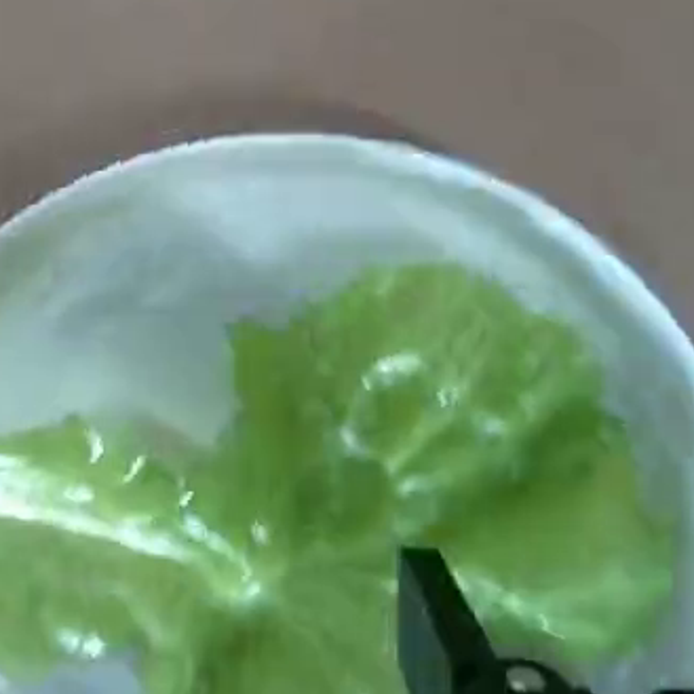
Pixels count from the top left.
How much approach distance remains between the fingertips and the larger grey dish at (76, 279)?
2.1 centimeters
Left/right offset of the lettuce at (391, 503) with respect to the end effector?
right by 4.2 centimeters
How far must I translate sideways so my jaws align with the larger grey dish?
left by 2.3 centimeters
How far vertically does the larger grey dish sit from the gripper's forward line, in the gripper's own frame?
up by 5.3 centimeters
